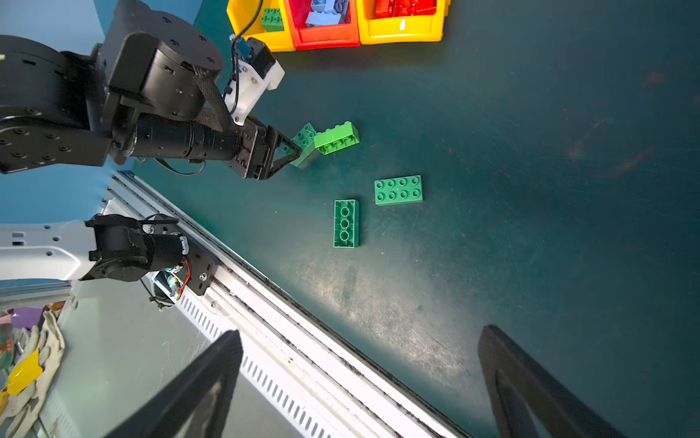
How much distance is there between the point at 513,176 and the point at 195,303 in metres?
0.542

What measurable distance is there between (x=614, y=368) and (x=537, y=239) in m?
0.132

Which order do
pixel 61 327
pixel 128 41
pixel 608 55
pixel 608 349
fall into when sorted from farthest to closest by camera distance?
pixel 61 327
pixel 608 55
pixel 608 349
pixel 128 41

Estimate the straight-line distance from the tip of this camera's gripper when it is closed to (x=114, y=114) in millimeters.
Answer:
243

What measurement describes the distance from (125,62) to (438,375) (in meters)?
0.417

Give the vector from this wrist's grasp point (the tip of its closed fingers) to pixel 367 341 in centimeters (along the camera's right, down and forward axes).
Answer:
(2.5, 12.4, 24.2)

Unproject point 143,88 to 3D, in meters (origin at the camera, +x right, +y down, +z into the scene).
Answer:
(-0.164, -0.086, 0.195)

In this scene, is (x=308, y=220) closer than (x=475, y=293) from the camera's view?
No

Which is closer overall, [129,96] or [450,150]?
[129,96]

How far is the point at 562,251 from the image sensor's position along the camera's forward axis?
276 millimetres

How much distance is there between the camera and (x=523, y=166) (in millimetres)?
301

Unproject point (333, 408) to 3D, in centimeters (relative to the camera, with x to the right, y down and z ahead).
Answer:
(-2.3, 25.7, 33.2)

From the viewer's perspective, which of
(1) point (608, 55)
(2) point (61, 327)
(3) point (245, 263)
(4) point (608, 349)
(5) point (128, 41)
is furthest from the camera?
(2) point (61, 327)

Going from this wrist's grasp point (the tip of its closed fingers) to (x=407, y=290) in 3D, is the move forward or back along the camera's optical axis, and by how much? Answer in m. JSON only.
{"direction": "forward", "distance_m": 0.233}

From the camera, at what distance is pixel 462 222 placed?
0.316 m

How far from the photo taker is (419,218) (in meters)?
0.335

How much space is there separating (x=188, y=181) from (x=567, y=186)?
0.627 metres

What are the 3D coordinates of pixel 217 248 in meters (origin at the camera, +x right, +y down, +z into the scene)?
(-0.243, 0.075, 0.448)

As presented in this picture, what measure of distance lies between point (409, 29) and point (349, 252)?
0.308 m

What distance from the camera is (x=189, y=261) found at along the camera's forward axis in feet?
1.481

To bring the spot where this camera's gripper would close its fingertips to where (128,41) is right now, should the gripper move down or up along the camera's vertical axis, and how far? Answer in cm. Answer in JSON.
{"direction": "up", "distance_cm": 15.8}

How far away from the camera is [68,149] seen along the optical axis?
192 millimetres

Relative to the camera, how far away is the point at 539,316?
0.274 meters

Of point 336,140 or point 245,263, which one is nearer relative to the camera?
point 336,140

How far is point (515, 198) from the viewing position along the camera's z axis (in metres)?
0.300

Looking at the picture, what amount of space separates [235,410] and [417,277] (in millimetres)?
349

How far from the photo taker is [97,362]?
20.46 inches
